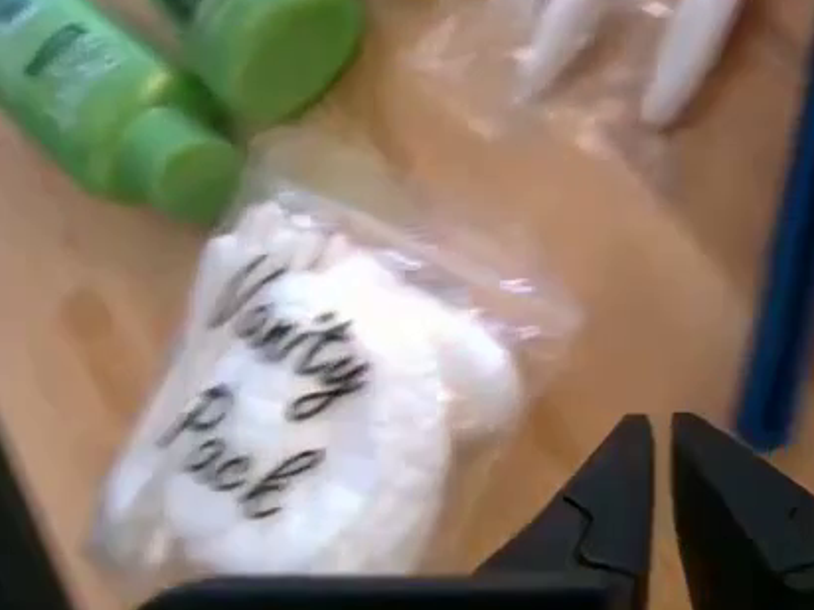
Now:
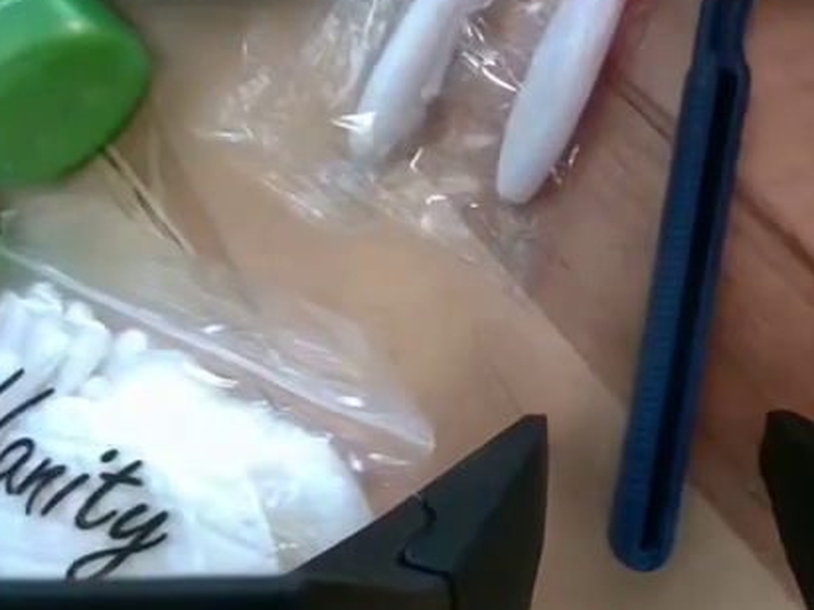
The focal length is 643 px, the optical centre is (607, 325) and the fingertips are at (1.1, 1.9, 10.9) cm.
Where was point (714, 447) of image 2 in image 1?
out of view
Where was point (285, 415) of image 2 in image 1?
[457, 302]
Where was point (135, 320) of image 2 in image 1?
[343, 224]
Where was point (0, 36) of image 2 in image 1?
[262, 0]
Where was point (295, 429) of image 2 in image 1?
[465, 310]
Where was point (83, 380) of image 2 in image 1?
[306, 264]
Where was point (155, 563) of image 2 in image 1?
[354, 404]
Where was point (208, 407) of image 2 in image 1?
[396, 291]
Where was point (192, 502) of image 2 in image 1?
[385, 354]
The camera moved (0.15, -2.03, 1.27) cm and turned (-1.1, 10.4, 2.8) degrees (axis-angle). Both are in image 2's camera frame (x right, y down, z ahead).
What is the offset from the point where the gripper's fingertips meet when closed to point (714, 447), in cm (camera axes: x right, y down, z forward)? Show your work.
Same point in image 1: out of view, so can't triangulate
Depth: about 10.8 cm
Right of the camera = (x - centre x) * depth / focal length = (714 - 607) * 10.8 / 643 = 1.8 cm
Down from the camera = (y - centre y) * depth / focal length = (447 - 325) * 10.8 / 643 = 2.0 cm
From the fingertips = (right, down, depth) - fingertips = (1.8, 2.0, 10.8) - (1.1, 1.9, 10.9) = (0.7, 0.1, -0.1) cm
Between the fingers? yes
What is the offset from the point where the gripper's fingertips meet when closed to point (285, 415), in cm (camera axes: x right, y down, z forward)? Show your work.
Same point in image 1: (457, 302)
Lens distortion: small
Without the rotation = (457, 302) rotated by (1.1, -10.4, -2.8) degrees = (326, 299)
Parallax in y = 299 - 415 = -116 px
Pixels from centre = 299 - 325 = -26 px
Depth = (focal length * move down - pixels from centre * move ahead) / parallax = (643 * (-2.03) - (-26) * 1.27) / (-116) = (-1305.29 - (-33.02)) / (-116) = -1272.27 / (-116) = 11.0 cm
Right of the camera = (x - centre x) * depth / focal length = (285 - 607) * 11.0 / 643 = -5.5 cm
Down from the camera = (y - centre y) * depth / focal length = (415 - 325) * 11.0 / 643 = 1.5 cm
From the fingertips = (right, down, depth) - fingertips = (-5.5, 1.5, 11.0) - (1.1, 1.9, 10.9) = (-6.6, -0.4, 0.1) cm
Between the fingers? no
